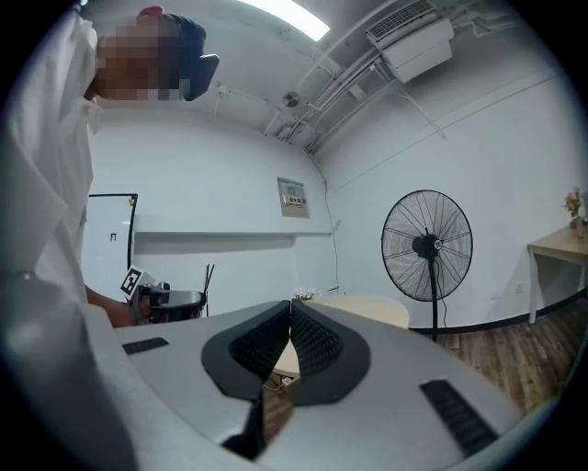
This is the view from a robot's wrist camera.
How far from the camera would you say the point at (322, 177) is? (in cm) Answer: 236 centimetres
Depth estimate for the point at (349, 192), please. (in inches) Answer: 77 inches
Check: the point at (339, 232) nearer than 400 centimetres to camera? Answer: yes
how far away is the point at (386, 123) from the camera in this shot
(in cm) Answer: 139 centimetres
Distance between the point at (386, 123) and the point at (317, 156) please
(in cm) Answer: 131 centimetres
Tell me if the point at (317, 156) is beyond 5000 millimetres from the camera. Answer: no
